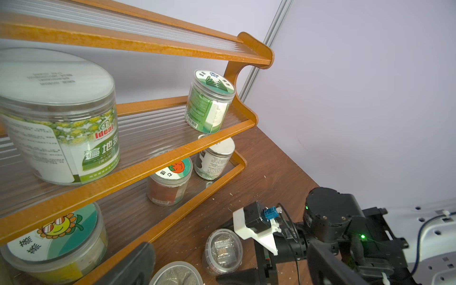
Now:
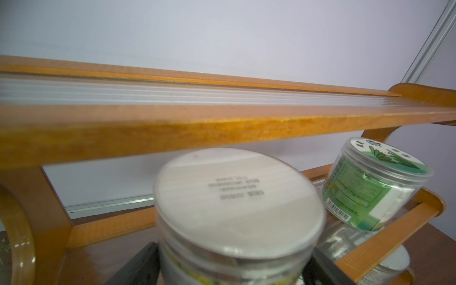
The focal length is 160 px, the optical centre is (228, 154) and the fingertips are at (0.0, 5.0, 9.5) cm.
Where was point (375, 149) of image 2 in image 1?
[210, 78]
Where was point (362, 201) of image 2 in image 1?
[201, 113]
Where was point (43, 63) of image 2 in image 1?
out of view
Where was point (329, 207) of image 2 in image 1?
[187, 120]
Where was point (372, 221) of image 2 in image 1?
[209, 126]
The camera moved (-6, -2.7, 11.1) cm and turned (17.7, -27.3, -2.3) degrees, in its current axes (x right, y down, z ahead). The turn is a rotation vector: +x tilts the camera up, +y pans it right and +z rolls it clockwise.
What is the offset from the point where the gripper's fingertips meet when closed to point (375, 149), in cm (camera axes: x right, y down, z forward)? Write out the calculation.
Match in image 1: (210, 78)
Lens distortion: small
With the camera's turn undone = (210, 78) rotated by (-17.7, 27.3, 2.3) degrees = (290, 131)
Parallax in x = 290 - 375 = -85 px
Pixels from centre = 290 - 228 = 62 px
Depth = (focal length · move right - pixels from centre · move ahead) / parallax = (160 · (-6) - 62 · 11.1) / (-85) = (-960 - 688.2) / (-85) = -1648.2 / (-85) = 19.4 cm
Right of the camera = (x - centre x) · depth / focal length = (375 - 228) · 19.4 / 160 = 17.8 cm
Down from the camera = (y - centre y) · depth / focal length = (149 - 154) · 19.4 / 160 = -0.6 cm
From the fingertips = (right, down, depth) - fingertips = (17.8, -0.6, 19.4) - (0.0, 5.0, 9.5) = (17.8, -5.6, 9.9) cm
Between the fingers? no
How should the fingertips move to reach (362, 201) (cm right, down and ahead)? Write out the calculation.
Match in image 1: (201, 113)
Lens distortion: small
With the camera's turn undone = (201, 113) rotated by (-17.7, 27.3, 2.3) degrees = (280, 164)
Parallax in x = 280 - 362 = -82 px
Pixels from centre = 280 - 228 = 52 px
Depth = (focal length · move right - pixels from centre · move ahead) / parallax = (160 · (-6) - 52 · 11.1) / (-82) = (-960 - 577.2) / (-82) = -1537.2 / (-82) = 18.7 cm
Right of the camera ≈ 15.7 cm
Down from the camera ≈ 5.2 cm
From the fingertips = (right, down, depth) - fingertips = (15.7, 5.2, 18.7) - (0.0, 5.0, 9.5) = (15.7, 0.2, 9.2) cm
Between the fingers? no
